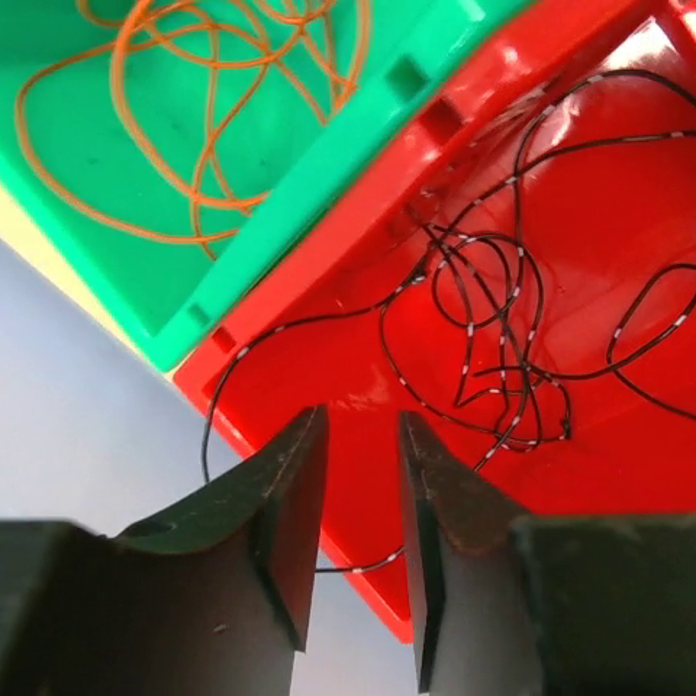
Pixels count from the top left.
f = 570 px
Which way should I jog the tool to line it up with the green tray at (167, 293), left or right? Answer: left
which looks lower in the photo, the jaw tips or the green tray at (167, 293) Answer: the jaw tips
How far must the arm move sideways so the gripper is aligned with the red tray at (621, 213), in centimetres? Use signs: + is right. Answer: 7.7
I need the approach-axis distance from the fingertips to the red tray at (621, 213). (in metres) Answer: 0.058
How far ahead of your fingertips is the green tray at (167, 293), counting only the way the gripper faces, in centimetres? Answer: 4.8
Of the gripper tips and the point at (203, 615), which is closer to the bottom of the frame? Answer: the point at (203, 615)
